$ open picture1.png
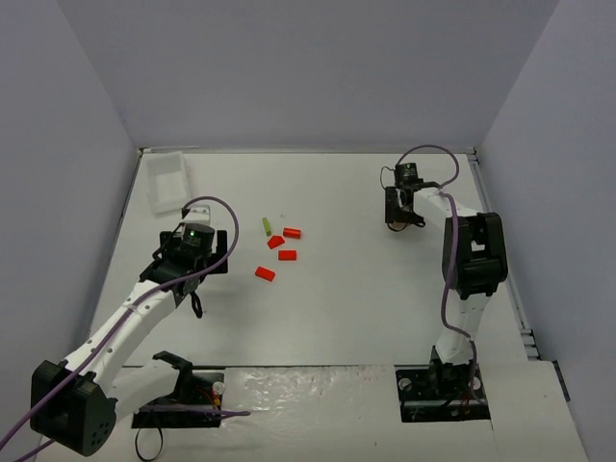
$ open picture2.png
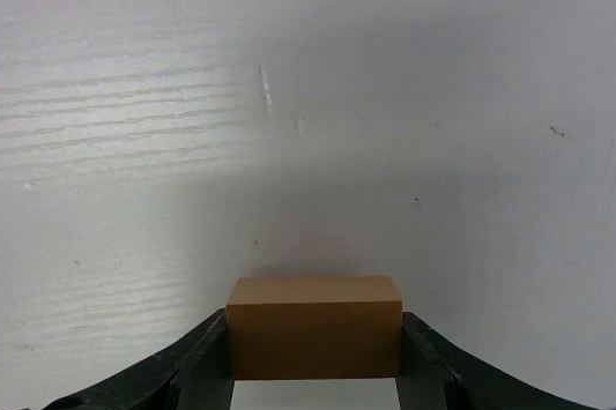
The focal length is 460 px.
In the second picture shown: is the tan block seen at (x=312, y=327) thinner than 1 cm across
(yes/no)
no
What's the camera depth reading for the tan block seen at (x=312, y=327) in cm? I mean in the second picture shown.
12.7 cm
